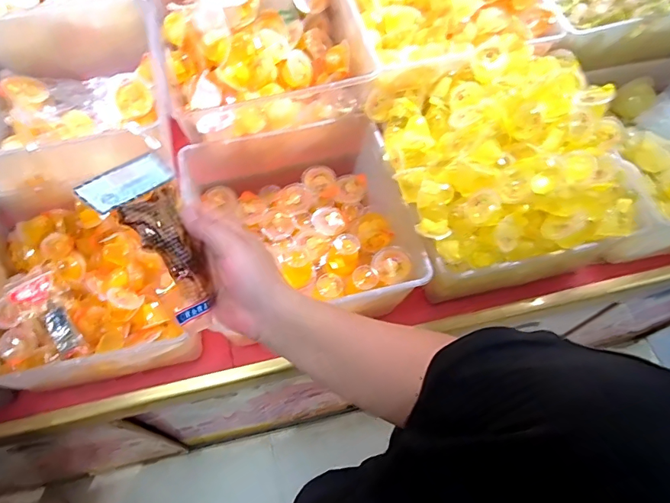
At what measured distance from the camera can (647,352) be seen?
4.886ft

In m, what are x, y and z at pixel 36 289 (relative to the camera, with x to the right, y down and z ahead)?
(-0.418, 0.053, 0.578)

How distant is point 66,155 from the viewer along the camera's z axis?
1.984 feet

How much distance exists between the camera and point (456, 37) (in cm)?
75.7

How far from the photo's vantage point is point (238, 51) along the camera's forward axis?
73.6 cm

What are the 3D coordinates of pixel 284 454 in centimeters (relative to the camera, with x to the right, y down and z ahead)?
(-15.1, 59.2, 122.5)

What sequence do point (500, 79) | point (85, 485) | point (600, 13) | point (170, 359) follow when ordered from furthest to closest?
point (85, 485) → point (600, 13) → point (500, 79) → point (170, 359)

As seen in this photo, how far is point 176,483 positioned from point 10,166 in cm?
95.2

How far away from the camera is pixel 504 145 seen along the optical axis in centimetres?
63.6

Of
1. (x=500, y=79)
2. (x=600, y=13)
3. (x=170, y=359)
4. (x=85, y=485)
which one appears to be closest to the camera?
(x=170, y=359)

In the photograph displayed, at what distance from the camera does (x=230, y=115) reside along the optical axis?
690 millimetres

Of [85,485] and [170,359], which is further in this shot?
[85,485]

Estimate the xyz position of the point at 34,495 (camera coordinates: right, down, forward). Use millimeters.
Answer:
(-852, 690, 1103)

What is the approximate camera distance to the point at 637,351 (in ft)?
4.84

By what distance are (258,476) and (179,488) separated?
0.22m

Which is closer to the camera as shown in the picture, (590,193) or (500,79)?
(590,193)

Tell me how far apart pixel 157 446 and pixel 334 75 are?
0.98 metres

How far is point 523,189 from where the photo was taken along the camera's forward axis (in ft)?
1.96

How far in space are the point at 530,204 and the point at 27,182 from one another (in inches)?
27.43

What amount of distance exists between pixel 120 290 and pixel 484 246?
0.50 m

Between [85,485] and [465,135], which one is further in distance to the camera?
[85,485]

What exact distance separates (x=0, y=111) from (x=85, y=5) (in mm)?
224

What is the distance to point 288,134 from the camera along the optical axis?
0.72 metres
